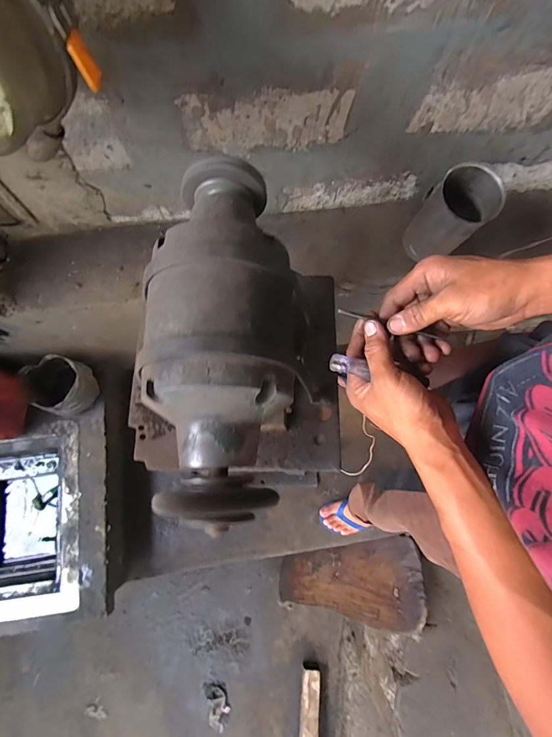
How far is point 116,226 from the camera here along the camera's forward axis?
86.7 cm

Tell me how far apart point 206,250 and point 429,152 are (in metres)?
0.68

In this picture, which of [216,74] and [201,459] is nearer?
[201,459]

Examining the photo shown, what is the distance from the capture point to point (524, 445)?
32.9 centimetres

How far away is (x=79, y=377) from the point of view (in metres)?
1.09

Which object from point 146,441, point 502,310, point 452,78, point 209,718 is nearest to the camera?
point 502,310

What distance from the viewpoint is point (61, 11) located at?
32.1 centimetres

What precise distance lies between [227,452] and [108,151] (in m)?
0.64

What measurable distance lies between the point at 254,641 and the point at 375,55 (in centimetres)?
229.1

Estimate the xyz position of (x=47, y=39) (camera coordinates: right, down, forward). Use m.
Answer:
(-0.201, -0.288, 0.323)

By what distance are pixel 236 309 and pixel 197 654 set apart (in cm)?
213.0

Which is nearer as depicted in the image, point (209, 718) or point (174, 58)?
point (174, 58)

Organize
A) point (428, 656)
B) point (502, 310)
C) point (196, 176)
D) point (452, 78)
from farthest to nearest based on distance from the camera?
1. point (428, 656)
2. point (452, 78)
3. point (196, 176)
4. point (502, 310)

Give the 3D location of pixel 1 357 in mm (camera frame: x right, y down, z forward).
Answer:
(-810, -32, 1089)

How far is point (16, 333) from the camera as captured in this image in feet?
3.12

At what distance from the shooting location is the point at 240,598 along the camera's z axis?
1897mm

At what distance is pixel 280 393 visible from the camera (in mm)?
352

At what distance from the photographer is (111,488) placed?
1.13 metres

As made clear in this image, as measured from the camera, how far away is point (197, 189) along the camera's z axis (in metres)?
0.44

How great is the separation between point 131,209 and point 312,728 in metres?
2.30

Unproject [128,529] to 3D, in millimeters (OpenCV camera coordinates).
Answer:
(-454, 494, 1133)

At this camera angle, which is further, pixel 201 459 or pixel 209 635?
pixel 209 635

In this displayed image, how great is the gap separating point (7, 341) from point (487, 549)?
1.15 m
